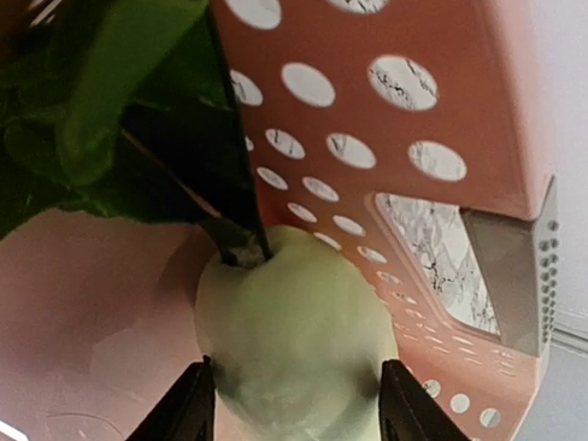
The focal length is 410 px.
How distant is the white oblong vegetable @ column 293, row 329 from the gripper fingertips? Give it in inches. 0.6in
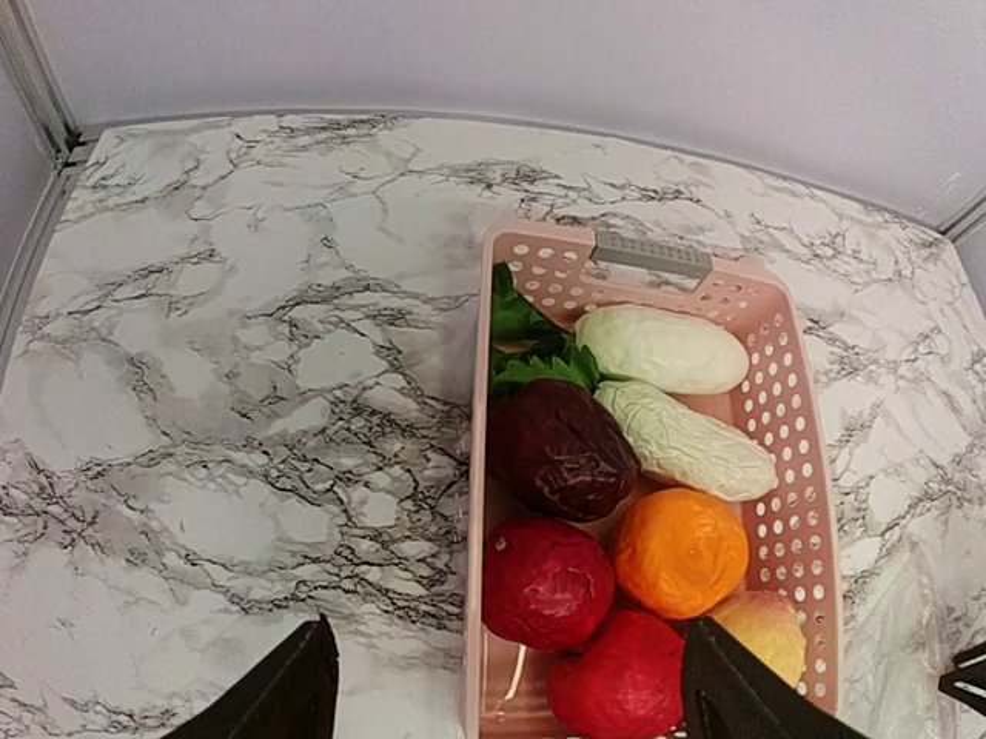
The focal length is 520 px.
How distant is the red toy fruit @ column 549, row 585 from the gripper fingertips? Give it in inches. 5.4in
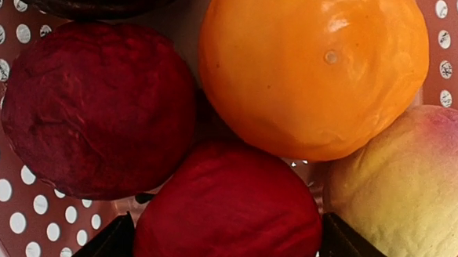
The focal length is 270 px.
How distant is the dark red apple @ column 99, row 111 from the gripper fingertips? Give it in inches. 2.6in
